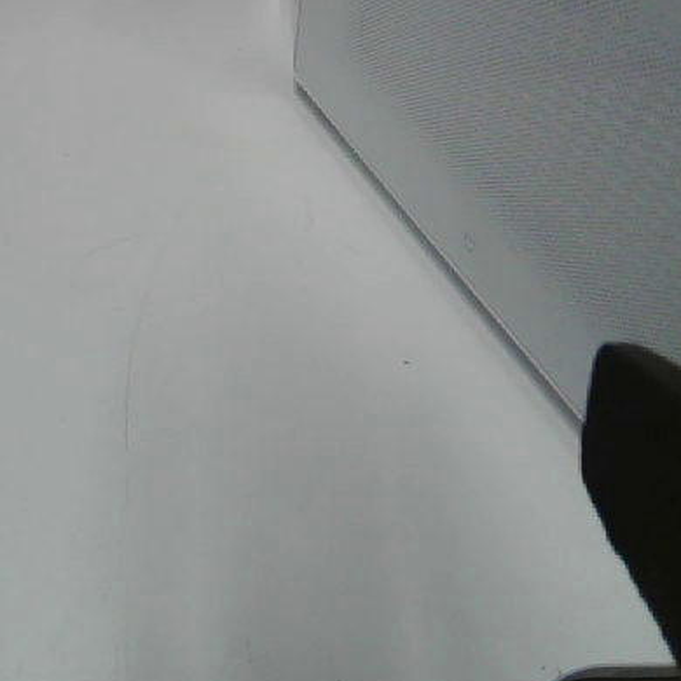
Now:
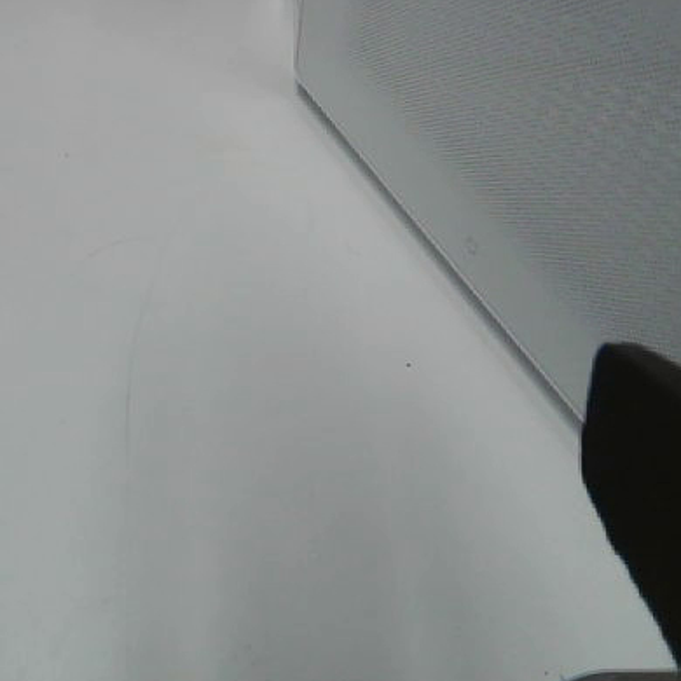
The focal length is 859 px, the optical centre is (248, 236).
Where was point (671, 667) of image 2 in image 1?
[669, 663]
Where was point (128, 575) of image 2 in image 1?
[126, 572]
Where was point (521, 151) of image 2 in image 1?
[518, 148]
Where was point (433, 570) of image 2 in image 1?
[431, 567]
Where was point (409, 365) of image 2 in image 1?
[407, 363]
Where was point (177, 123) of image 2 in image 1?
[175, 122]
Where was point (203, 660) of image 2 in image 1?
[201, 657]
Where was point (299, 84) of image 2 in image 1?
[298, 85]
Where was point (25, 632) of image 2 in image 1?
[23, 629]
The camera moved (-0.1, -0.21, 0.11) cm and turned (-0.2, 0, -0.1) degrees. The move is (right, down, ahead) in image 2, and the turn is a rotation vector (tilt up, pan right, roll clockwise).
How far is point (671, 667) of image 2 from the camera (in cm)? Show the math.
Match in image 1: (669, 663)
Lens distortion: small
Without the rotation = (669, 663) rotated by (0.2, 0, 0.1) degrees = (668, 660)
Disparity in y = 660 - 667 = -7 px, too small to triangulate
Depth by eye ≈ 33.4 cm
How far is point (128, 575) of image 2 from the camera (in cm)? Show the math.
Match in image 1: (126, 572)
Lens distortion: small
Without the rotation = (126, 572) rotated by (0.2, 0, 0.1) degrees = (126, 568)
Disparity in y = 568 - 575 = -7 px, too small to triangulate
Depth by eye ≈ 35.0 cm
